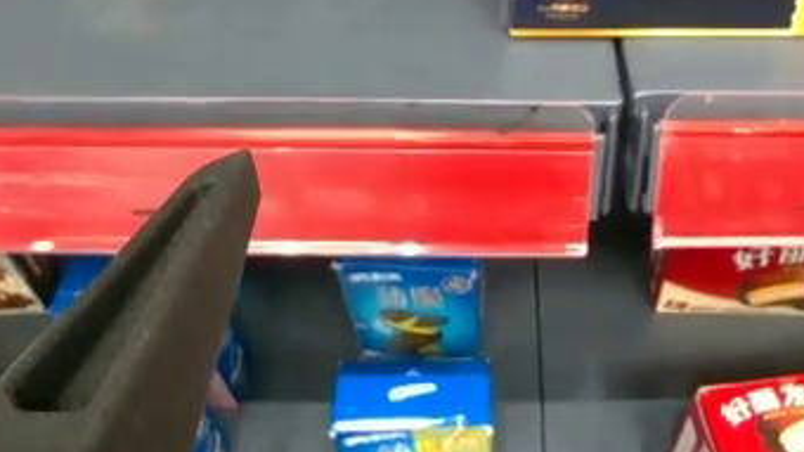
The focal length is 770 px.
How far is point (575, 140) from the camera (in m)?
0.227
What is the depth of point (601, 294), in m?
0.664
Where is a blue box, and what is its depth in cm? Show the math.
Position in the image: (410, 420)
Endpoints: (332, 430), (493, 430)
Apparent span = 493 − 332 = 161 px
Actual span ≈ 9.8 cm
Depth = focal length × actual span ÷ apparent span = 770 × 9.8 ÷ 161 = 46.9 cm
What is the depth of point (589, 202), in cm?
23.8
